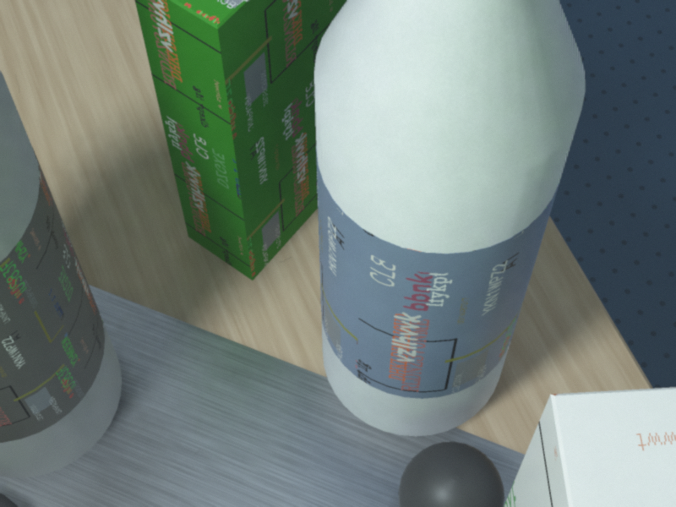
Query: Who's farther from the camera here, pixel 53,336 or pixel 563,100?
A) pixel 53,336
B) pixel 563,100
Result: A)
Query: Roughly how far is pixel 105,128 from pixel 53,336 in the actual scene?
A) 18cm
B) 10cm
Result: A)
Query: nearer the camera? pixel 105,128 or pixel 45,275
A) pixel 105,128
B) pixel 45,275
Result: B)
Query: how far between pixel 563,100 and pixel 45,275
A) 37cm
B) 17cm
Result: B)
Query: Depth of pixel 275,344 from the viewer?
A) 49cm
B) 29cm
C) 17cm
Result: A)
